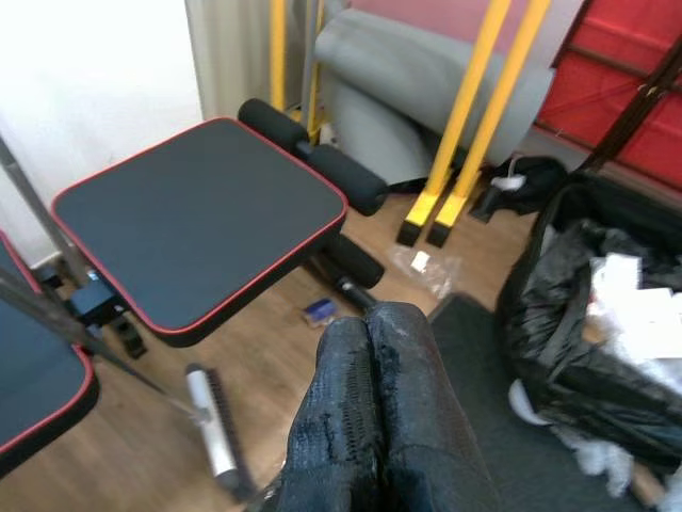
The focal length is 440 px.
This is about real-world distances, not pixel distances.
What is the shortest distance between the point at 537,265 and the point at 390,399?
82.9 centimetres

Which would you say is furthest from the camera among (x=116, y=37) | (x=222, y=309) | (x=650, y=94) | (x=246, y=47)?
(x=246, y=47)

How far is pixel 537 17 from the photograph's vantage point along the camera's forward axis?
0.818m

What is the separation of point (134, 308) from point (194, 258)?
3.19 inches

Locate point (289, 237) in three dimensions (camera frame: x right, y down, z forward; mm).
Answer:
(-67, -18, 512)

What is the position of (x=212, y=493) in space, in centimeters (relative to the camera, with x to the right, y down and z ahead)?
(-22.8, 41.0, 72.8)

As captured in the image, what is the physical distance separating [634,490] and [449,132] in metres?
0.782

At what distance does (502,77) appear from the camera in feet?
2.983

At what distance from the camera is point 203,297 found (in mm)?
452

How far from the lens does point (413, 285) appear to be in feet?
3.333

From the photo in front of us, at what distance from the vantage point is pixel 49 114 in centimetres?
75.2

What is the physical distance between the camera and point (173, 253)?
1.593ft

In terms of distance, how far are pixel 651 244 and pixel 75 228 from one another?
1.015 meters

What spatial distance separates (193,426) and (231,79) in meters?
0.854

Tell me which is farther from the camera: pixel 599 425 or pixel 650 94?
pixel 650 94

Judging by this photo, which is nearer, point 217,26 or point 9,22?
point 9,22

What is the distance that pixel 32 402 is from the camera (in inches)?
14.42

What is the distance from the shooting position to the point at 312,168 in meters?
0.606

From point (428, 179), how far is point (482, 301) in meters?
0.333

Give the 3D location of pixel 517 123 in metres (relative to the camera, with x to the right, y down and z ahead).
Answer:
(0.397, -0.299, 1.001)

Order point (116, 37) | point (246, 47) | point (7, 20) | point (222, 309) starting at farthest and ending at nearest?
point (246, 47)
point (116, 37)
point (7, 20)
point (222, 309)

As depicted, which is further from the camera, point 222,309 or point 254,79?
point 254,79

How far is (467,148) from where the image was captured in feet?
3.516
